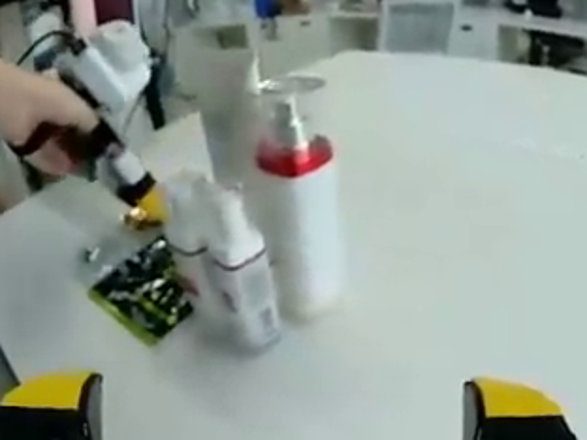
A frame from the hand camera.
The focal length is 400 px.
**Question:** Please tell me the depth of the smaller white bottle at 237,266 as seen from the camera.
(A) 0.144 metres
(B) 0.322 metres
(C) 0.215 metres
**Answer:** (C) 0.215 metres

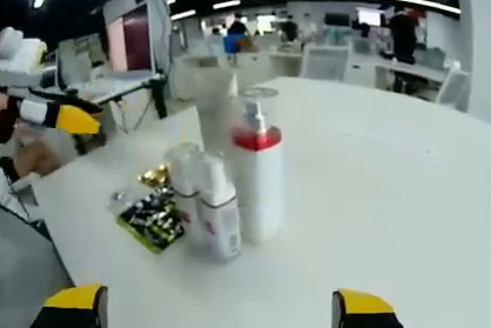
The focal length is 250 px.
**Question:** Please tell me the depth of the smaller white bottle at 217,200 as seen from the camera.
(A) 0.149 metres
(B) 0.211 metres
**Answer:** (B) 0.211 metres

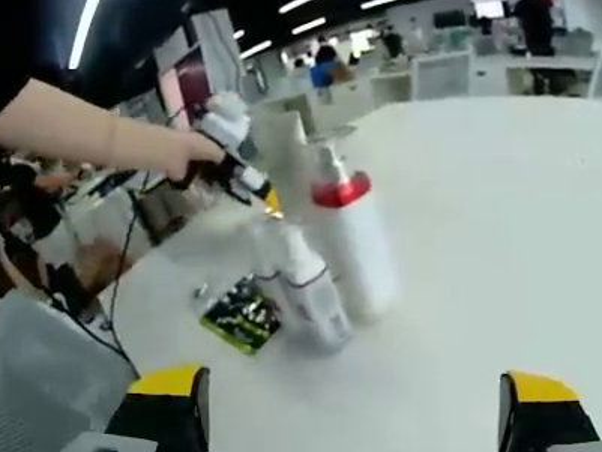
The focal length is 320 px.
**Question:** Please tell me the depth of the smaller white bottle at 310,284 as seen from the camera.
(A) 0.442 metres
(B) 0.150 metres
(C) 0.308 metres
(D) 0.215 metres
**Answer:** (D) 0.215 metres

